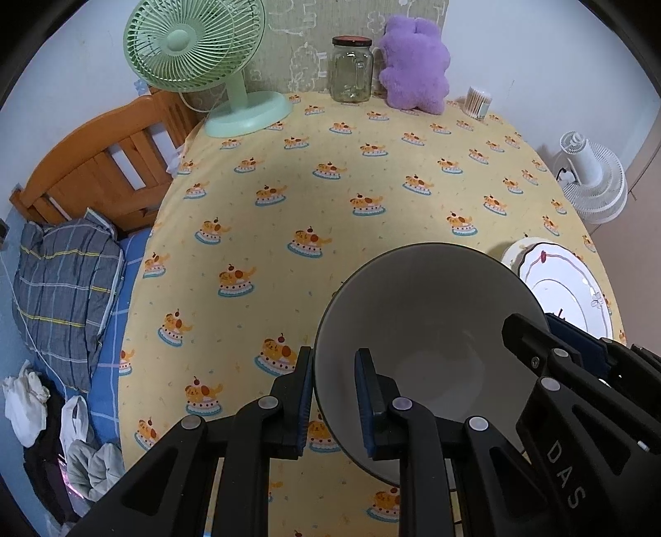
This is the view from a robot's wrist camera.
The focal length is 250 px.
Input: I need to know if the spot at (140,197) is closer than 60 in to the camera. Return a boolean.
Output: True
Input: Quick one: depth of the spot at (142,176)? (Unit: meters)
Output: Estimated at 0.520 m.
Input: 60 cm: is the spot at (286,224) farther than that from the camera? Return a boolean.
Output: False
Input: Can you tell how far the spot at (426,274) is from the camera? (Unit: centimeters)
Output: The depth is 13.6 cm.
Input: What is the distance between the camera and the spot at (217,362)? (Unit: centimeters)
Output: Depth: 20.4 cm.
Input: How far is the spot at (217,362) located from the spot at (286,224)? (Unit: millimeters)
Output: roughly 158 mm
